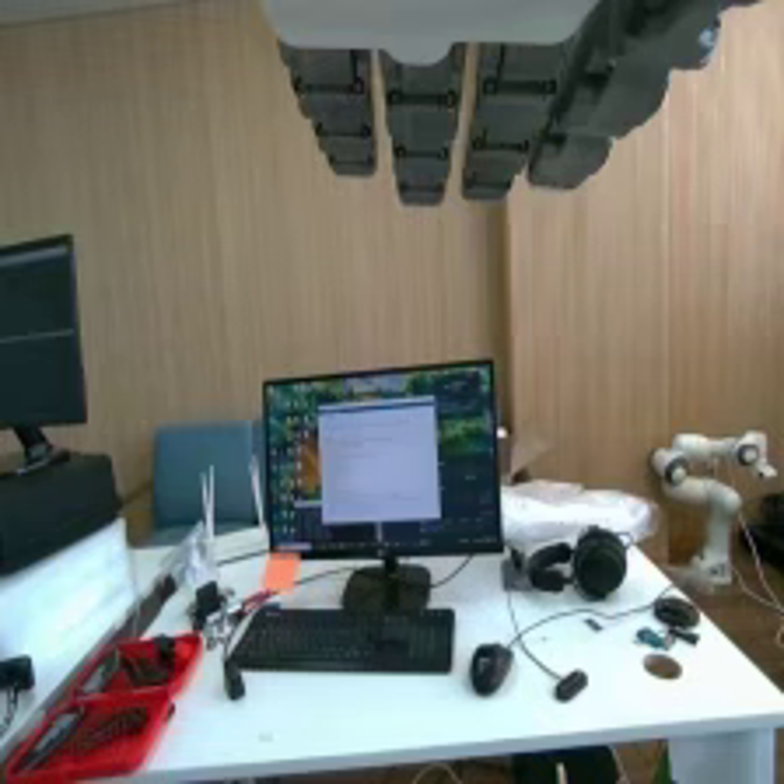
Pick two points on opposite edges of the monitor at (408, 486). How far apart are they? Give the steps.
Actual span ≈ 52.4 cm
Edges: (266, 494), (493, 482)
Span in pixels = √((493 − 266)² + (494 − 482)²) = 227 px
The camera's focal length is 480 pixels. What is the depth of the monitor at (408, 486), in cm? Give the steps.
Depth = focal length × actual span / span in pixels = 480 × 52.4 / 227 = 110.8 cm
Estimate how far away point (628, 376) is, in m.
2.607
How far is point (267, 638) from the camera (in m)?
0.977
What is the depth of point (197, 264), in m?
2.738
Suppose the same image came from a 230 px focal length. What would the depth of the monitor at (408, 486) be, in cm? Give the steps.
Depth = focal length × actual span / span in pixels = 230 × 52.4 / 227 = 53.1 cm
